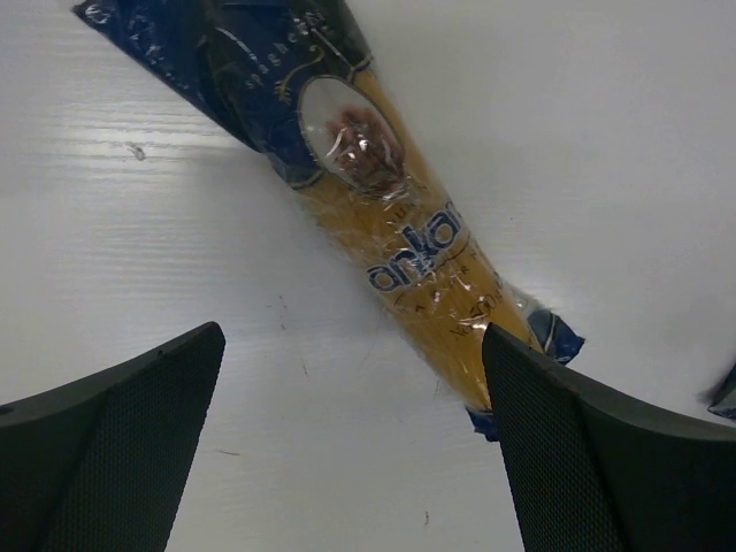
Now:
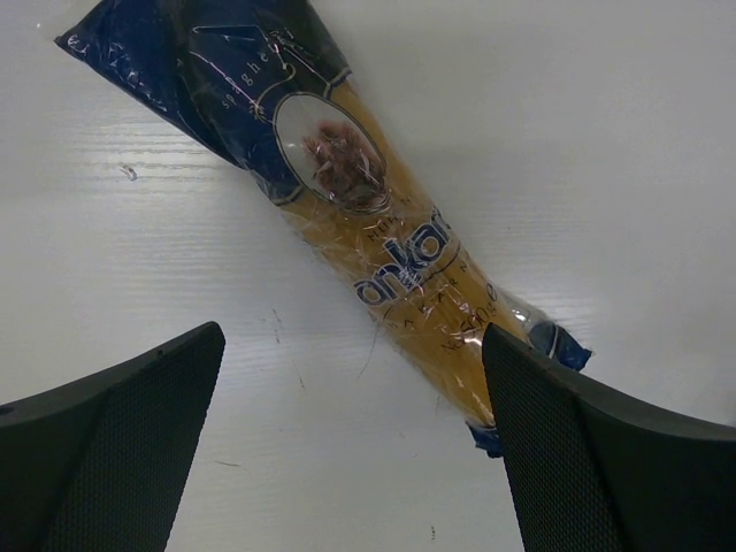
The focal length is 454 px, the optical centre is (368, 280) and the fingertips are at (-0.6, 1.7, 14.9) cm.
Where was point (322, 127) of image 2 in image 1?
[346, 111]
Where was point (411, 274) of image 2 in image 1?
[425, 260]
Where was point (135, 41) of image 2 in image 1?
[159, 15]
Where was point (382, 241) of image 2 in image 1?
[399, 226]
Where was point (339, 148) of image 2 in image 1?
[362, 134]
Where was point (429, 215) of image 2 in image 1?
[443, 203]
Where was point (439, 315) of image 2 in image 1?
[450, 301]
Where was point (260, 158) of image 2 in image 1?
[281, 140]
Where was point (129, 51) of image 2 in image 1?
[152, 24]
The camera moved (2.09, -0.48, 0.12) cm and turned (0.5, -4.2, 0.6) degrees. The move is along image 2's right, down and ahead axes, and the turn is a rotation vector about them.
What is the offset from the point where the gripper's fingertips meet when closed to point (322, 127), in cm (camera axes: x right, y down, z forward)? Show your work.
In image 1: (346, 111)
Lens distortion: small
Corrected for the turn = (346, 111) rotated by (-0.5, 4.2, -0.6) degrees = (378, 116)
Disparity in x = 378 − 322 = 56 px
Pixels from centre = 378 − 368 = 10 px
Depth = (focal length × move right − pixels from centre × move ahead) / disparity = (454 × 2.09 − 10 × 0.12) / 56 = (948.86 − 1.2) / 56 = 947.66 / 56 = 16.9 cm
Right of the camera = (x − centre x) × depth / focal length = (322 − 368) × 16.9 / 454 = -1.7 cm
Down from the camera = (y − centre y) × depth / focal length = (127 − 280) × 16.9 / 454 = -5.7 cm
Offset = (right, down, depth) − fingertips = (-1.7, -5.7, 16.9) − (-0.6, 1.7, 14.9) = (-1.1, -7.4, 2.0) cm
Is that point where the fingertips would close? no
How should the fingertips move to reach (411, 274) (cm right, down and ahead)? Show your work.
In image 1: (425, 260)
Lens distortion: small
Corrected for the turn = (425, 260) rotated by (-0.5, 4.2, -0.6) degrees = (459, 263)
Disparity in x = 459 − 411 = 48 px
Pixels from centre = 459 − 368 = 91 px
Depth = (focal length × move right − pixels from centre × move ahead) / disparity = (454 × 2.09 − 91 × 0.12) / 48 = (948.86 − 10.92) / 48 = 937.94 / 48 = 19.5 cm
Right of the camera = (x − centre x) × depth / focal length = (411 − 368) × 19.5 / 454 = 1.8 cm
Down from the camera = (y − centre y) × depth / focal length = (274 − 280) × 19.5 / 454 = -0.3 cm
Offset = (right, down, depth) − fingertips = (1.8, -0.3, 19.5) − (-0.6, 1.7, 14.9) = (2.4, -2.0, 4.6) cm
Is that point where the fingertips would close? no
